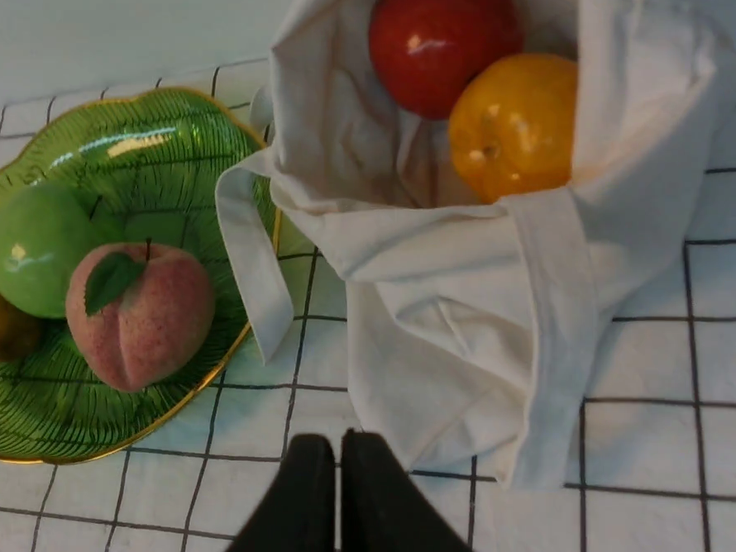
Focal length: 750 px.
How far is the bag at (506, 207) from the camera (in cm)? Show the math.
Real size: about 20.4 cm
Edge pixels: (273, 116), (665, 270)
Apparent size = sqrt((665 - 273)^2 + (270 - 116)^2) = 421 px
Depth = focal length * real size / apparent size = 750 * 20.4 / 421 = 36.3 cm
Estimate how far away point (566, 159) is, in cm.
34.1
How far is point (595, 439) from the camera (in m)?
0.36
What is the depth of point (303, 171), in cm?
39.1
